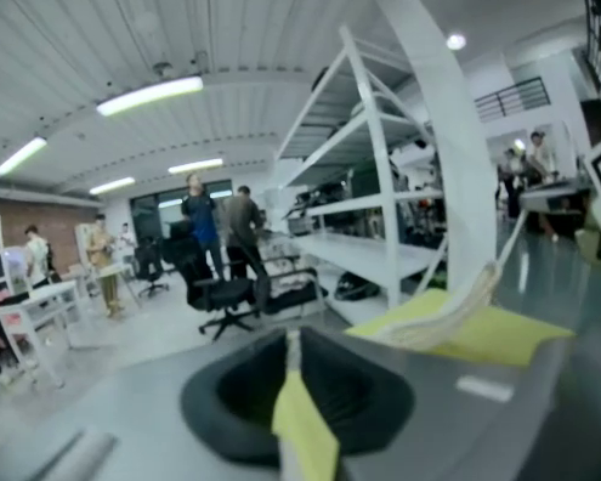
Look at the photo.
**Question:** How far away from the viewer does the spot at pixel (208,157) sit (centimetres)? No need to be exact. Reply in plain English.
**Answer:** Somewhere near 362 cm.

**Question:** Tell me how far into the scene the spot at pixel (275,119) sits, measured from the camera. Give it in centimetres. No need to be exact. Reply in plain English.
**Answer:** I'd say 312 cm.

**Question:** Give me the range from the camera to the spot at pixel (120,220). Give it in centimetres. No need to be exact. Reply in plain English.
**Answer:** Approximately 366 cm.

**Question:** If you measured from the camera, would the spot at pixel (142,301) or the spot at pixel (357,288) be closer? Reply in plain English.
**Answer:** the spot at pixel (357,288)

**Question:** whats closer to the camera the spot at pixel (265,233) or the spot at pixel (180,344)
Reply in plain English.
**Answer:** The spot at pixel (180,344) is the nearer one.

